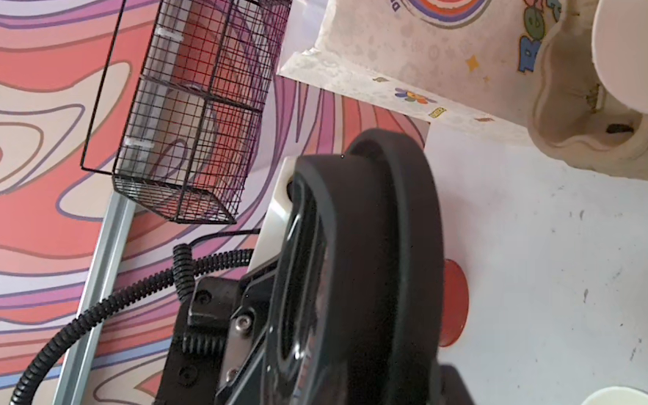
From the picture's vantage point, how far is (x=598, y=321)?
1.325ft

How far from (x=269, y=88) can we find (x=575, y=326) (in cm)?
46.1

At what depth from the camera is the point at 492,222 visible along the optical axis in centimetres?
54.9

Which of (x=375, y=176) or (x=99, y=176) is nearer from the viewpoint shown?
(x=375, y=176)

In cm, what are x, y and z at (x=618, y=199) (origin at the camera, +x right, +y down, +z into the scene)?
(25.2, -0.2, 39.7)

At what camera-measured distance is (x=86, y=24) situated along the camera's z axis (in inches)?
23.31

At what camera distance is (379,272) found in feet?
0.301

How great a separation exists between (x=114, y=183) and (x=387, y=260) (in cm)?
57.3

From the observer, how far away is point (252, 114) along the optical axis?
66.2 cm

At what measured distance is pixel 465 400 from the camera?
0.077 meters

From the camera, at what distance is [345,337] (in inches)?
3.46

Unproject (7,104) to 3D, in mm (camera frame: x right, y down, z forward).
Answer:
(-350, -109, 595)

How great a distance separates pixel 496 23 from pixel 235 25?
0.362m

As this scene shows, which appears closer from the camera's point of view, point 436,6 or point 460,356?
point 436,6

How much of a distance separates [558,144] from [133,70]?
0.497 meters

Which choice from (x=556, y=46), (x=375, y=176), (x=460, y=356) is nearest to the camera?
(x=375, y=176)

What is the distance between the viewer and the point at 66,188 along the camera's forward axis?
0.628 meters

